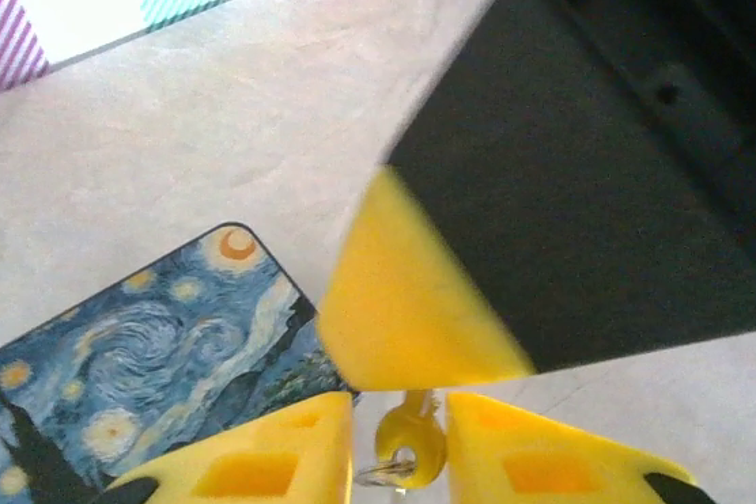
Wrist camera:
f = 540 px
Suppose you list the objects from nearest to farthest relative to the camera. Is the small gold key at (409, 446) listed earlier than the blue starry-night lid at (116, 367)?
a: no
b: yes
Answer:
b
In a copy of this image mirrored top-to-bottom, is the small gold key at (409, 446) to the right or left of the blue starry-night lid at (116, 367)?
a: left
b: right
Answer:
b
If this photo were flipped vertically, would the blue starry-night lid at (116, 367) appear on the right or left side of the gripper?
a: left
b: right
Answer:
a
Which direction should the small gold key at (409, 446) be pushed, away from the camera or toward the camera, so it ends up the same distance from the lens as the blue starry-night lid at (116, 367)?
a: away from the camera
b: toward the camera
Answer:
a
